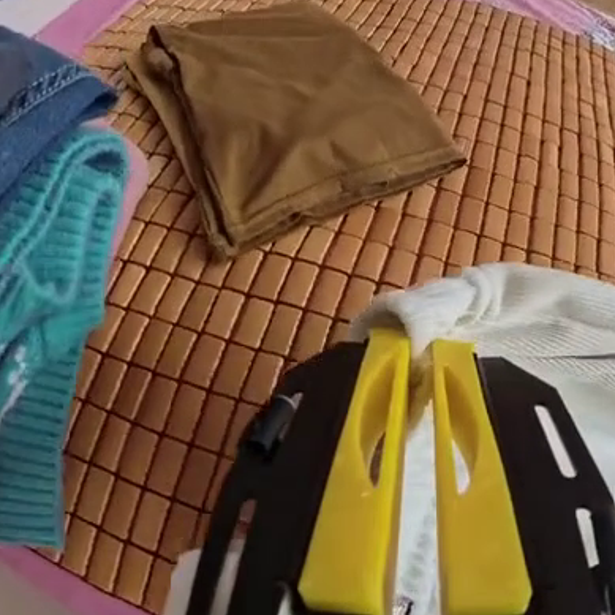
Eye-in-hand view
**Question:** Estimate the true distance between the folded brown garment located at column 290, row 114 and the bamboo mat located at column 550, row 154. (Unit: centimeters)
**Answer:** 28.8

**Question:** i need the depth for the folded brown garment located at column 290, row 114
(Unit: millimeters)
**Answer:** 399

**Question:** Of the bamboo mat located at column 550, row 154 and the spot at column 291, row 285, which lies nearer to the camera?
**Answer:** spot at column 291, row 285

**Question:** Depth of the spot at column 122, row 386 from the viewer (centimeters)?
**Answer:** 33.9

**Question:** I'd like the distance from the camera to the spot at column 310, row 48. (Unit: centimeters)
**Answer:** 46.1

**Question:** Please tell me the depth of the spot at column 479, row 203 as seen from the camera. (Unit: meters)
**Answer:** 0.397

